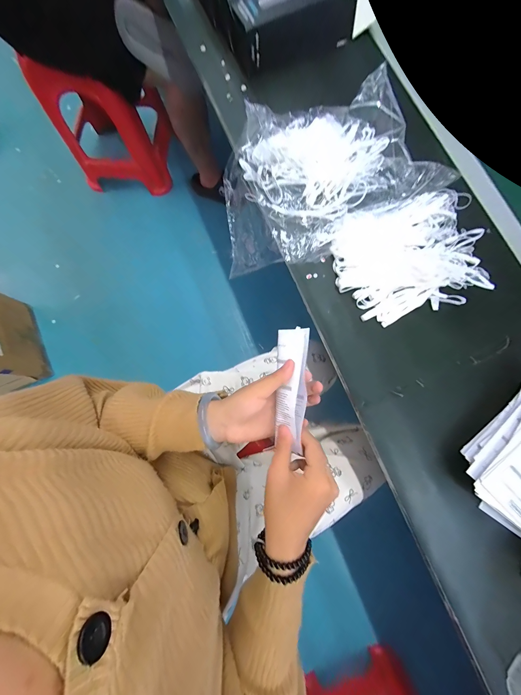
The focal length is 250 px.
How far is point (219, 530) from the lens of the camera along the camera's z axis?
0.365 metres

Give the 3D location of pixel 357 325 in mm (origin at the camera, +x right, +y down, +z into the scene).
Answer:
(139, -32, 364)

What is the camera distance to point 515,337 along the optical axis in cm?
34.4

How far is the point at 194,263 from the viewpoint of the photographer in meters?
1.387

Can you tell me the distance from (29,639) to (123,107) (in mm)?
1513

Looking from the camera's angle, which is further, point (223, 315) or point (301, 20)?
point (223, 315)

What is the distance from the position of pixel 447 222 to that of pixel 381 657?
1340mm

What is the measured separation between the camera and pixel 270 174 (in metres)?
0.387

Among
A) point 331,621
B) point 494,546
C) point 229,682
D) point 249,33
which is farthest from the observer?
point 331,621

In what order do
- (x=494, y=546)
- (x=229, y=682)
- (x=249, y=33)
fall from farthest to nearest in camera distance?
(x=249, y=33) → (x=494, y=546) → (x=229, y=682)

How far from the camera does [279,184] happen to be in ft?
1.290

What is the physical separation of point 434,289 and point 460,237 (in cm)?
8.7

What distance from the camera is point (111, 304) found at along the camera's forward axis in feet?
4.163

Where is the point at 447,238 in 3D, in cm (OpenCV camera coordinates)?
(26.5, -15.5, 35.8)

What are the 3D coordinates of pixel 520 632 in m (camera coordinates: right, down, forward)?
(0.298, 0.327, 0.290)

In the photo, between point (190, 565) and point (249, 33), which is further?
point (249, 33)

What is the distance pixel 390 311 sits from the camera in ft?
1.165

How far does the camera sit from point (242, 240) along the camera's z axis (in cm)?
44.1

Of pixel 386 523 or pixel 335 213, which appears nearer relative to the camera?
pixel 335 213

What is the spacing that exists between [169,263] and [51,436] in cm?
135.7

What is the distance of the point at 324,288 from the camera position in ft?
1.226

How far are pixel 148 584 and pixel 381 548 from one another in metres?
1.201

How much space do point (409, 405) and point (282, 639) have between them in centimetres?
29.9
